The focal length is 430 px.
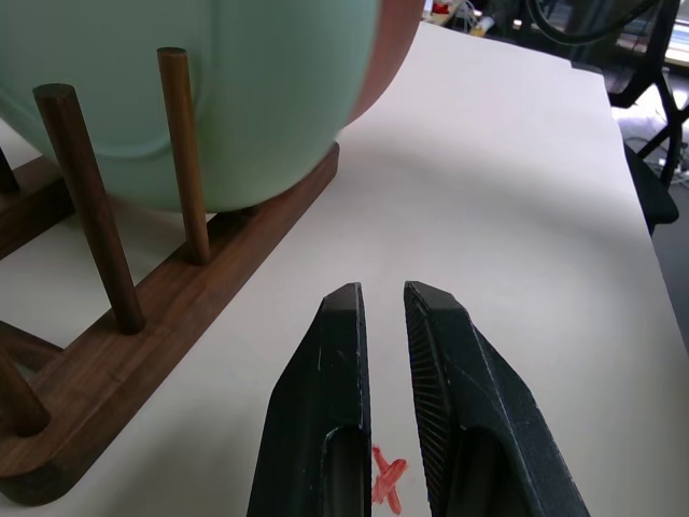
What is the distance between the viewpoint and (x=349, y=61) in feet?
0.432

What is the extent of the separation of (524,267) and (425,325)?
0.167 meters

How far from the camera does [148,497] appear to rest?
12.2 cm

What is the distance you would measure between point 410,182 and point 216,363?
169 mm

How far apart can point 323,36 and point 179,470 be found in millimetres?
138

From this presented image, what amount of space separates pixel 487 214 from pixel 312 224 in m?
0.107

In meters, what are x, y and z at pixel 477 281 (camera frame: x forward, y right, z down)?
(0.211, 0.065, 0.010)

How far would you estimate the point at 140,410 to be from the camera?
0.141 m

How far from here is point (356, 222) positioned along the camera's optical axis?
0.234 meters

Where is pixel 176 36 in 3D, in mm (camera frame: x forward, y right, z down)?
(124, -50, -67)

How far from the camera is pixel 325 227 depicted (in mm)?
227

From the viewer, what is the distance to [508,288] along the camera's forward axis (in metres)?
0.210

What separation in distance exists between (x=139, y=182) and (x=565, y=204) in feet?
0.831

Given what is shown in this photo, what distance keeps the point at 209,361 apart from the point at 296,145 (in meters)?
0.085

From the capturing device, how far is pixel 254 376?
0.512 ft

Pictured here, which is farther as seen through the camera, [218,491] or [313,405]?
[218,491]

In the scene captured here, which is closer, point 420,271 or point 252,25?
point 252,25

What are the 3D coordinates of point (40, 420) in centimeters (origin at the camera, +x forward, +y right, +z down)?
(11.3, -8.2, 4.3)

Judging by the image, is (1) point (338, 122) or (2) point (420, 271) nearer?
(1) point (338, 122)

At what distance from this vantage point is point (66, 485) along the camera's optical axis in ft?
0.391

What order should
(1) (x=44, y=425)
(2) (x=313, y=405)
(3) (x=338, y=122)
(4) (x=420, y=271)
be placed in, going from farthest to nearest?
(4) (x=420, y=271)
(3) (x=338, y=122)
(1) (x=44, y=425)
(2) (x=313, y=405)

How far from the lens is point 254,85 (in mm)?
131

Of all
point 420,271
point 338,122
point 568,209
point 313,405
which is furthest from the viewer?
point 568,209
